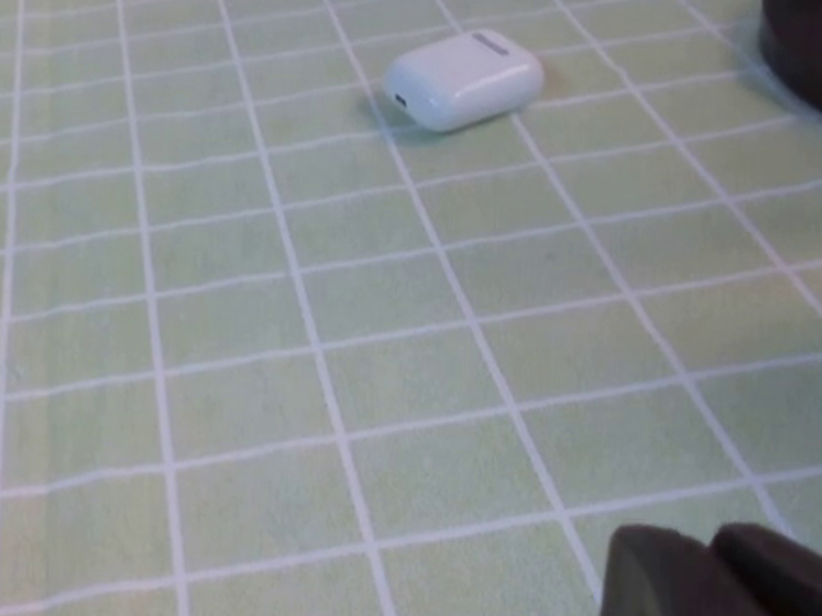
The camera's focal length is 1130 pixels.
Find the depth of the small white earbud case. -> ~42.1 cm
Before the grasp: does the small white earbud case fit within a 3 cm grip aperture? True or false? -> false
